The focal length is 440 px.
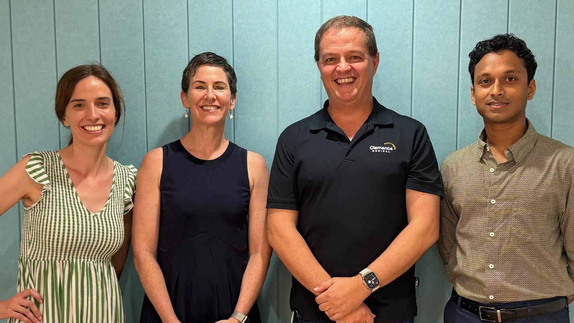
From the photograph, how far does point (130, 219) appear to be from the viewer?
1.94m

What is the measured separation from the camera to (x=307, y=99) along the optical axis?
2059mm

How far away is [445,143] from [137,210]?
1402 millimetres

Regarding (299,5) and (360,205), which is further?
(299,5)

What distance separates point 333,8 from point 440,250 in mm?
1184

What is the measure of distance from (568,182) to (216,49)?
158 centimetres

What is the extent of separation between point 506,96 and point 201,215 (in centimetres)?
126

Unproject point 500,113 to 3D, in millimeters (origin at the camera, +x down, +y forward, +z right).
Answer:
(-179, 1615, 795)

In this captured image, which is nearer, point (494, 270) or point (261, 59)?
point (494, 270)

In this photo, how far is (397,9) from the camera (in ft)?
6.51

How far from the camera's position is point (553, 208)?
1.61m

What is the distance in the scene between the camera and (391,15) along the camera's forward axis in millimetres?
1985

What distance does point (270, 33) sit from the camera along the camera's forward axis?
2.05m

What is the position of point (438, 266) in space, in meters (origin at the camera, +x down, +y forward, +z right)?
(0.49, 2.02, 0.70)

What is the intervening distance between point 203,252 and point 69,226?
1.69 ft

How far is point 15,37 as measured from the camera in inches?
83.6

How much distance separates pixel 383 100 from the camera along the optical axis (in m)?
2.03

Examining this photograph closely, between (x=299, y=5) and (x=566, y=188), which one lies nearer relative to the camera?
(x=566, y=188)

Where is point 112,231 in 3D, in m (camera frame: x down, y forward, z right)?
(0.28, 1.72, -0.69)

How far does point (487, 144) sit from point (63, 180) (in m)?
1.67

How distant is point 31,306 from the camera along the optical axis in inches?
64.6
